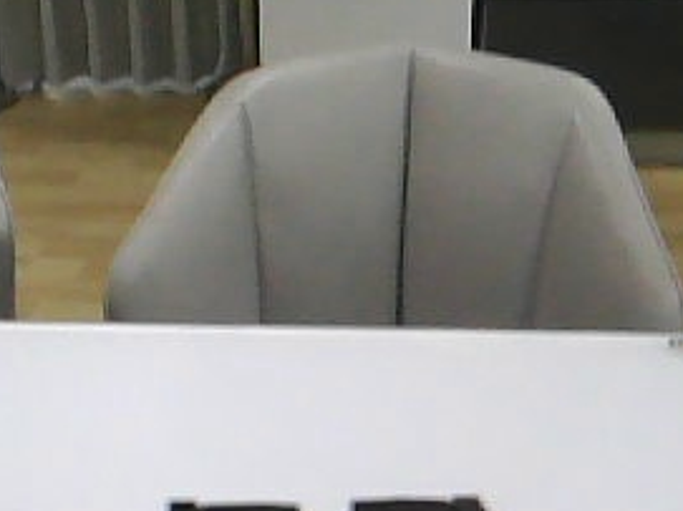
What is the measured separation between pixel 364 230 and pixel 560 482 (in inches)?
15.96

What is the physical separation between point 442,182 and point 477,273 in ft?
0.28

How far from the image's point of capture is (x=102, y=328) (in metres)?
0.95

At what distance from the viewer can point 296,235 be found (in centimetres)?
111.0

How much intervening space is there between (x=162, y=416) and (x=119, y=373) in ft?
0.23

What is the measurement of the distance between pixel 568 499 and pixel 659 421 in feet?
0.38

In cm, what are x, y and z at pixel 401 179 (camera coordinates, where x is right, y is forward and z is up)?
(5.4, 112.1, 6.8)

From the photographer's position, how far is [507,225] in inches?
42.69

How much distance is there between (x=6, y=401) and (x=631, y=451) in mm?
420

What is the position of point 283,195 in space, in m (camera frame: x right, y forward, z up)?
(-0.052, 1.104, 0.054)

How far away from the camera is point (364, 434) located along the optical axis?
2.669 ft

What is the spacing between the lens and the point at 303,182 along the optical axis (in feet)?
3.63

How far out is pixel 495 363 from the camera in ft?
2.96

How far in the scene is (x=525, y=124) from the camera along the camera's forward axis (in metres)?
1.08

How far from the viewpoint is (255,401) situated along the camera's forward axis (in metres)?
0.85

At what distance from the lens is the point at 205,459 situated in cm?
78.4

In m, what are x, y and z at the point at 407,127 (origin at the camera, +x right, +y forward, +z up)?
(0.059, 1.117, 0.116)
